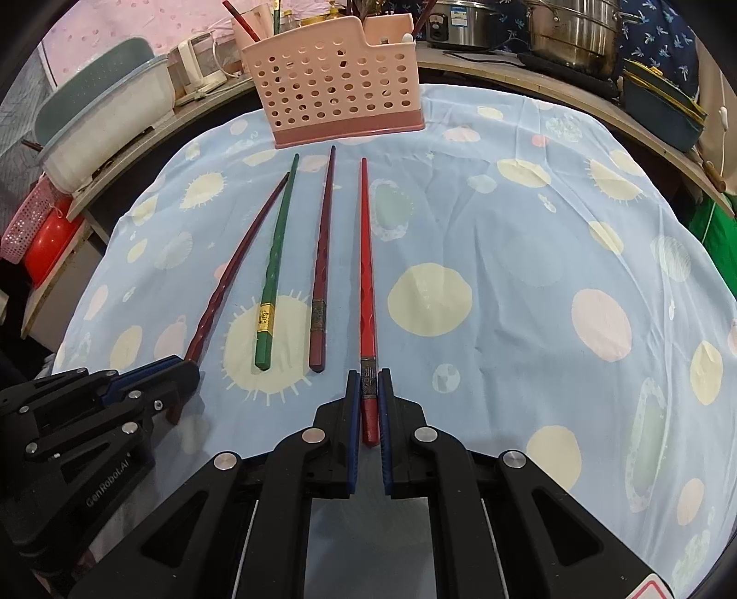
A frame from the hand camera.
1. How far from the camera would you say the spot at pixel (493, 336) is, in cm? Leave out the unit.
13.5
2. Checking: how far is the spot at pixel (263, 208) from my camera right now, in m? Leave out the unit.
0.223
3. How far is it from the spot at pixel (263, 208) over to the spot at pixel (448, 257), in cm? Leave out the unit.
16.0
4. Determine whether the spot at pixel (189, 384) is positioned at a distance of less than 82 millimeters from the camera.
No.
